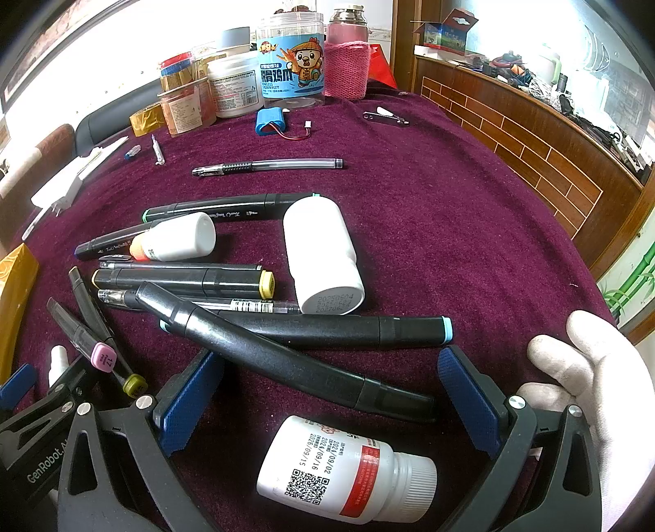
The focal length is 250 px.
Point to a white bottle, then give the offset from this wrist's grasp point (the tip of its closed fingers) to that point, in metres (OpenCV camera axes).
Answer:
(323, 253), offset (-0.004, -0.047, -0.017)

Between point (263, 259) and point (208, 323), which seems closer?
point (208, 323)

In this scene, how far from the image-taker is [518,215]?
173mm

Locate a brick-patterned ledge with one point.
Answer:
(532, 139)

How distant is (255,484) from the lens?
0.252 ft

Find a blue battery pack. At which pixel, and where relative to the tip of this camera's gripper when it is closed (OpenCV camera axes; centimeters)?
[270, 121], offset (-6.9, -21.7, 11.7)

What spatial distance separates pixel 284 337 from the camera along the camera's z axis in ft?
0.350

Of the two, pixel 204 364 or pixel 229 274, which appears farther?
pixel 229 274

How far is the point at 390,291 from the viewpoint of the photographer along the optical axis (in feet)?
0.443

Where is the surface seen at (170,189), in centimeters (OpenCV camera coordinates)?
(-15.8, -8.7, 20.3)

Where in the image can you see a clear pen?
[270,166]

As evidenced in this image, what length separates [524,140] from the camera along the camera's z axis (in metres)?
0.517

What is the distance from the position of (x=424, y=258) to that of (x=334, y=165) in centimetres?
11.6

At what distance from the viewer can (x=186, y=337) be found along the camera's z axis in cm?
9.1

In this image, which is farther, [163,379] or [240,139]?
[240,139]

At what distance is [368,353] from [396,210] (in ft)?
0.358

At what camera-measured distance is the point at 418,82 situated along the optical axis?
939mm

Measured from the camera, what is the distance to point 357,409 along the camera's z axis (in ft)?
0.289

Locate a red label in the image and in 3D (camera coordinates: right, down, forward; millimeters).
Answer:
[362,480], at (10, 60, 56)

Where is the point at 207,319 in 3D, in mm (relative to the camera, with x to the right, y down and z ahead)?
(-49, 17, 92)

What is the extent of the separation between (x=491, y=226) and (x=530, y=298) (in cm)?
6.7

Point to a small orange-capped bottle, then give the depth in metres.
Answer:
(177, 237), 0.128 metres

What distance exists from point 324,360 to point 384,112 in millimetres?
332
